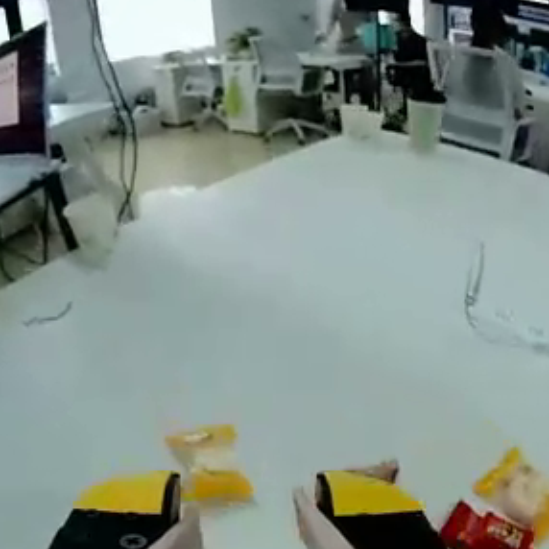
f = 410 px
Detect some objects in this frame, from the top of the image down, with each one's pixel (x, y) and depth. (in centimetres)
1. white office chair: [281, 71], 317.2 cm
2. white office chair: [200, 83], 395.3 cm
3. white office chair: [480, 110], 159.4 cm
4. white paper cup: [423, 119], 72.4 cm
5. white paper cup: [358, 121], 83.0 cm
6. white paper cup: [93, 219], 49.0 cm
7. yellow wrapped snack: [214, 477], 24.7 cm

